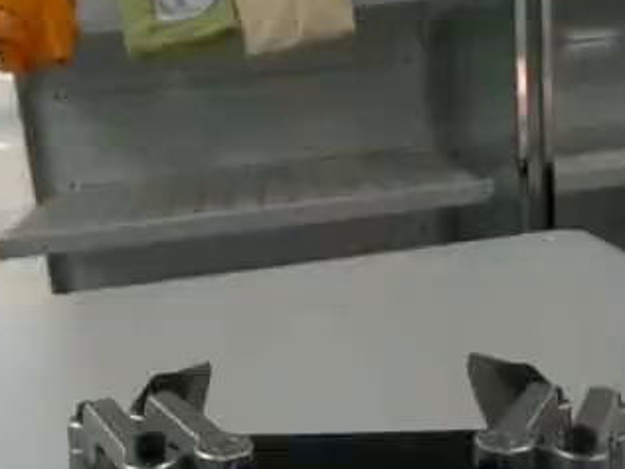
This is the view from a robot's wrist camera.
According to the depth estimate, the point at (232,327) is 0.51 meters from the camera.
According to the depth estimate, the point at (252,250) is 1.53 meters from the camera.
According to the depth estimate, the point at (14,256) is 1.14 meters from the camera.
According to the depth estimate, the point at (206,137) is 1.51 meters from the camera.
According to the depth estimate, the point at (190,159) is 1.52 meters from the camera.
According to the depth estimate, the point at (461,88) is 1.36 meters from the camera.
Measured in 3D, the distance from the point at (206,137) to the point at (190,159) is 0.06 meters.
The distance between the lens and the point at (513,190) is 1.12 meters.
